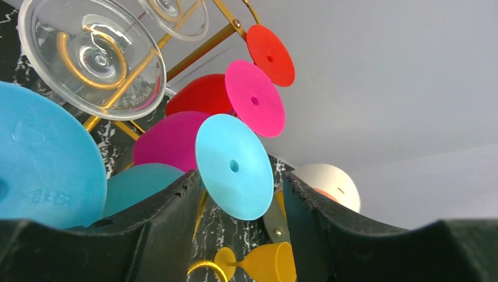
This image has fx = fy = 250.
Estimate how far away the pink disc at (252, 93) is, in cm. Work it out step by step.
Actual span ≈ 7.3 cm
Edge pixels: (236, 60), (274, 136)
Apparent span = sqrt((274 - 236)^2 + (136 - 60)^2) = 85 px
Depth = focal length * actual span / apparent span = 250 * 7.3 / 85 = 21.5 cm
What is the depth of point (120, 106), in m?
0.125
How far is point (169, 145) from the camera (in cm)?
26.0
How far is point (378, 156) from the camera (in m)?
0.922
